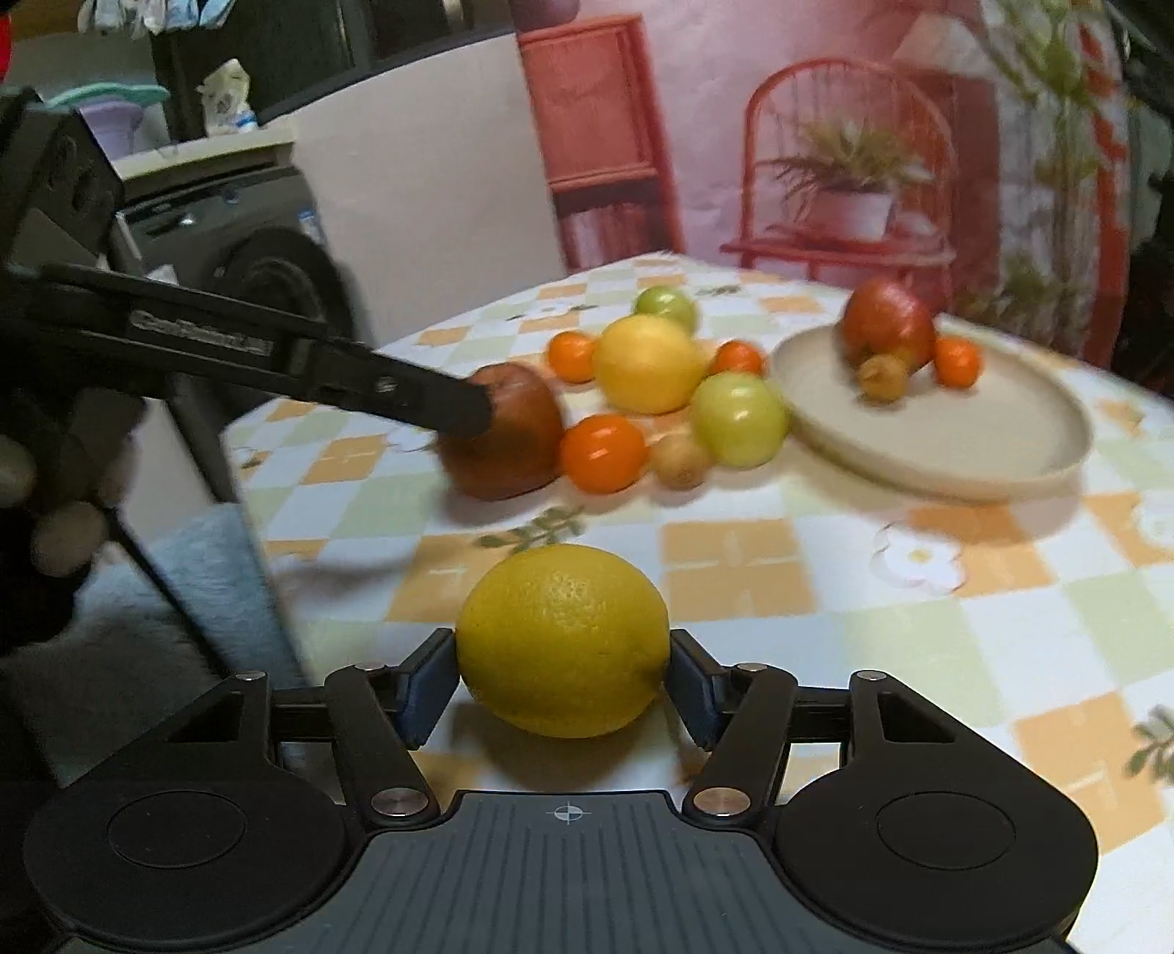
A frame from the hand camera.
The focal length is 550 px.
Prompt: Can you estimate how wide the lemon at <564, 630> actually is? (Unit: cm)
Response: 5.1 centimeters

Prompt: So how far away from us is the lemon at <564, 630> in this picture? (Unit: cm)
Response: 11.9 centimeters

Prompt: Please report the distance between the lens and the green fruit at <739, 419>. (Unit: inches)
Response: 9.1 inches

